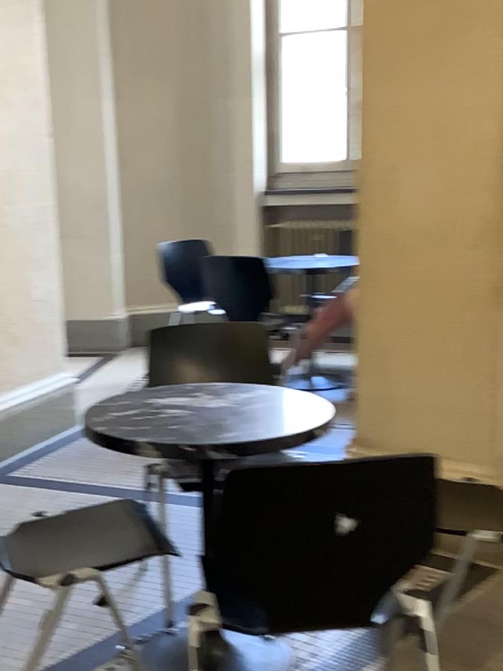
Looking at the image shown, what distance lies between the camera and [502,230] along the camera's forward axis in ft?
11.4

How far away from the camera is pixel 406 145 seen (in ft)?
11.8

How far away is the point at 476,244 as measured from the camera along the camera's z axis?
11.4 ft

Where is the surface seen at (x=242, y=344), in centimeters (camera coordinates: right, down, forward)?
(-3, 3, 348)

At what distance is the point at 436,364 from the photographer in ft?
11.9

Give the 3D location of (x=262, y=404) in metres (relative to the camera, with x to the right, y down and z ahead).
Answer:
(0.03, 0.18, 2.77)

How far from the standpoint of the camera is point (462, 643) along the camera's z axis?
2.94 metres

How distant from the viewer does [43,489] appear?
4.38 m

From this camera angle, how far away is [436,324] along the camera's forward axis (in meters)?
3.62

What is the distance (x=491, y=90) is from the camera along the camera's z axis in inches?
133

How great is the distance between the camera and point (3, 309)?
4.88 m

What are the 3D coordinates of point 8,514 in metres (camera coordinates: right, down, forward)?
(-0.93, 0.68, 3.96)
